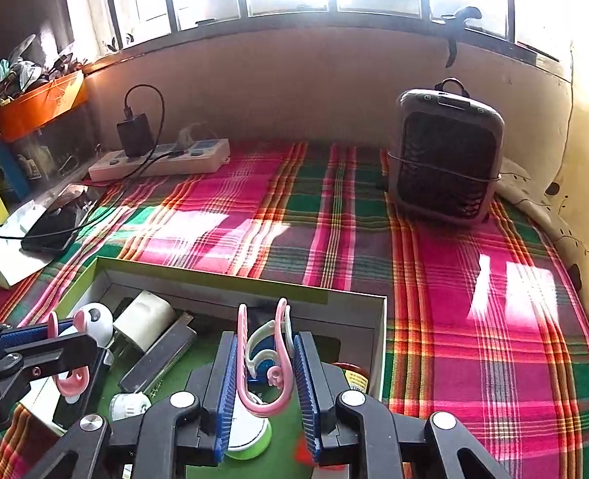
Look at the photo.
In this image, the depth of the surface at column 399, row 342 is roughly 7.8 inches.
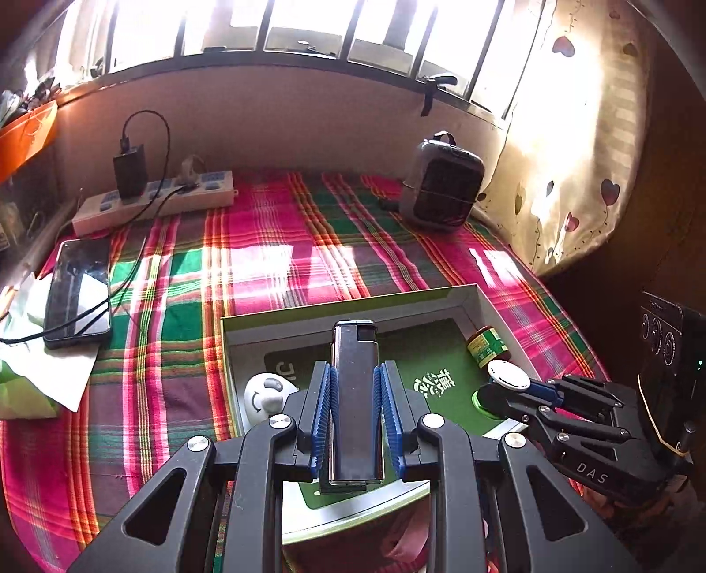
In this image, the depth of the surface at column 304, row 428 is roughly 3.0 inches.
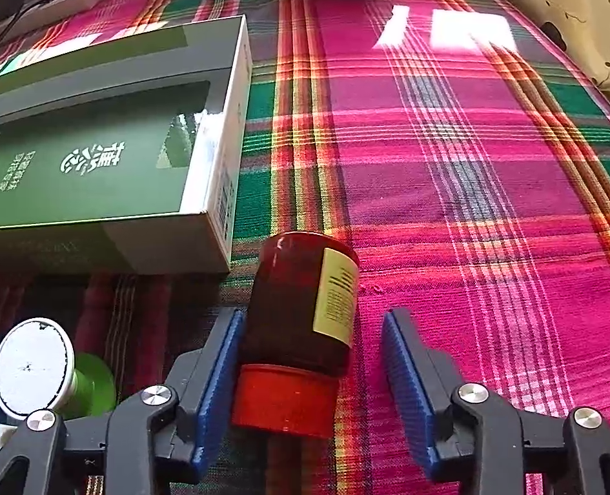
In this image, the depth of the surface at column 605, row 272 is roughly 5.2 inches.
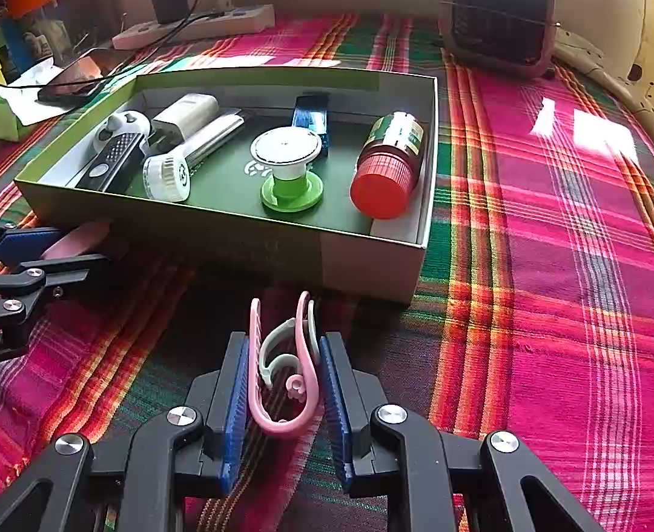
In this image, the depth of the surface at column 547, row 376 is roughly 5.0 inches.
